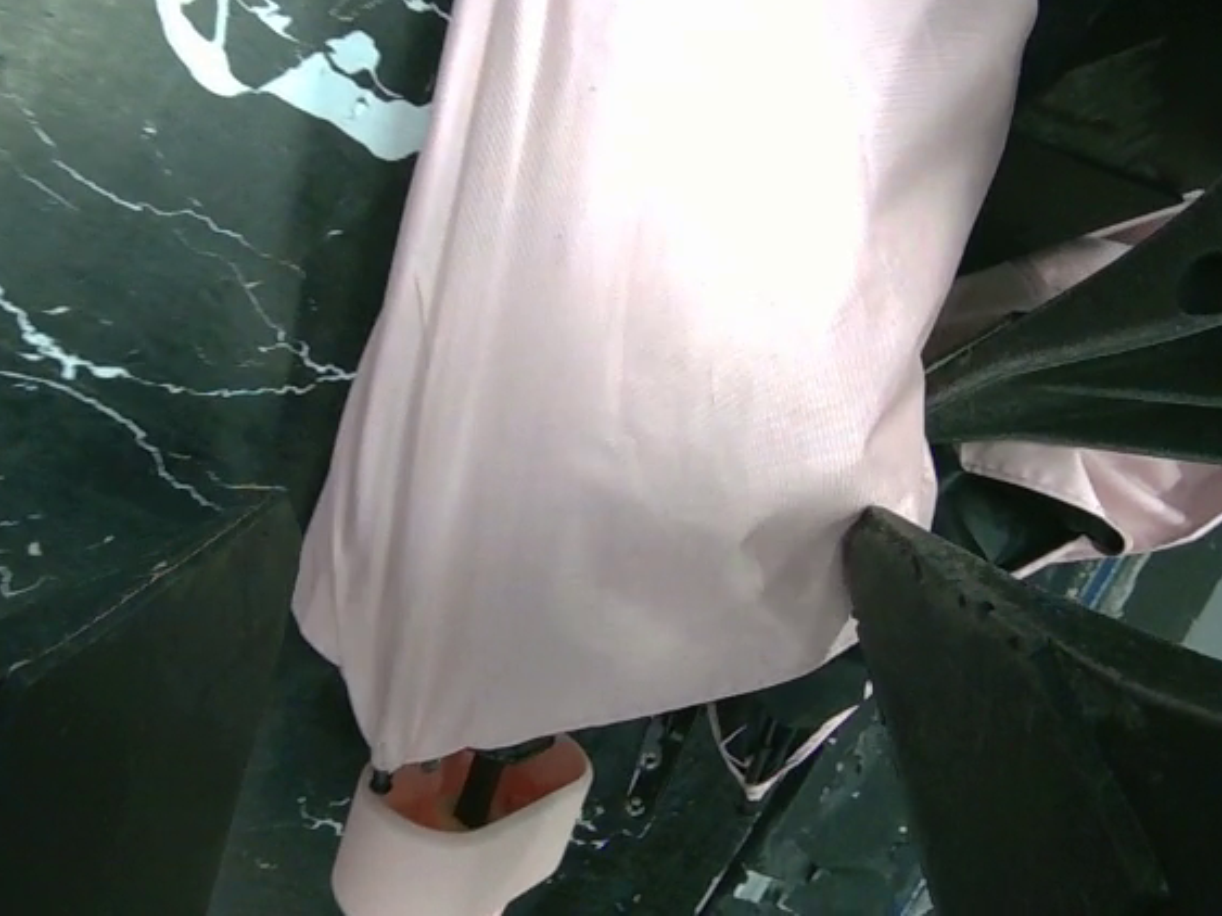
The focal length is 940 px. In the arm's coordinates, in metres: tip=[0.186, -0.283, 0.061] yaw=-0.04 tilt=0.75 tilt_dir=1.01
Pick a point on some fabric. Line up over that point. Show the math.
Fabric: pixel (632, 422)
Where the gripper would land: (565, 516)
Error right in the picture: about 0.002 m
Error up in the picture: about 0.020 m
Picture right, in the arm's axes = (cos(yaw), sin(yaw)) = (cos(-0.04), sin(-0.04)) = (0.999, -0.040)
Picture up, in the arm's axes = (-sin(yaw), cos(yaw)) = (0.040, 0.999)
Move = error right * picture right + error up * picture up = 0.002 * (0.999, -0.040) + 0.020 * (0.040, 0.999) = (0.003, 0.020) m
Target = tip + move = (0.186, -0.283) + (0.003, 0.020) = (0.189, -0.263) m
Distance to move = sqrt(0.003^2 + 0.020^2) = 0.02022 m
Lined up to begin with (within 0.02 m)? 0.02022 >= 0.02, so no
